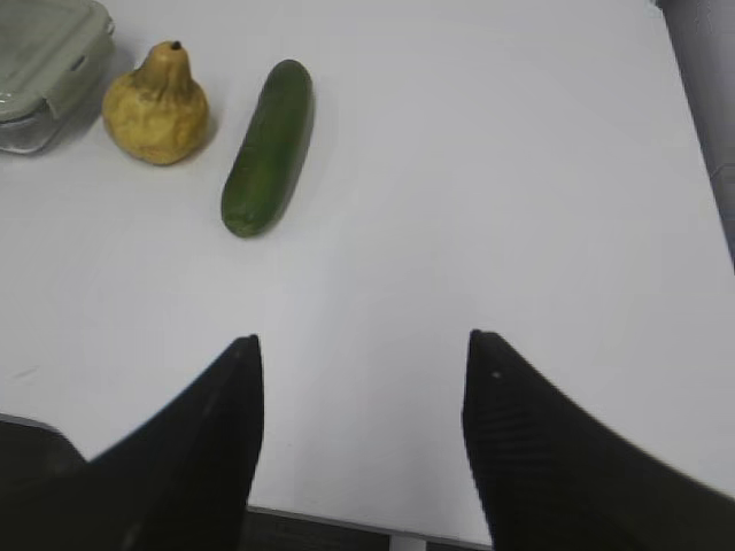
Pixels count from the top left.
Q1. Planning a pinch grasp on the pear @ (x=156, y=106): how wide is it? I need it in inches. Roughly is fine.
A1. 3 in

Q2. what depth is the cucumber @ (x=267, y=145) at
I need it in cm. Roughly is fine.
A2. 40 cm

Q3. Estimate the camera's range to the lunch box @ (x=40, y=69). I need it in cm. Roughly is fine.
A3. 39 cm

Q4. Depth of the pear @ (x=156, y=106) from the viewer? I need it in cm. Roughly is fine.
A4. 39 cm

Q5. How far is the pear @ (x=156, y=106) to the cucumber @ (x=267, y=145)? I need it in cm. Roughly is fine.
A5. 8 cm

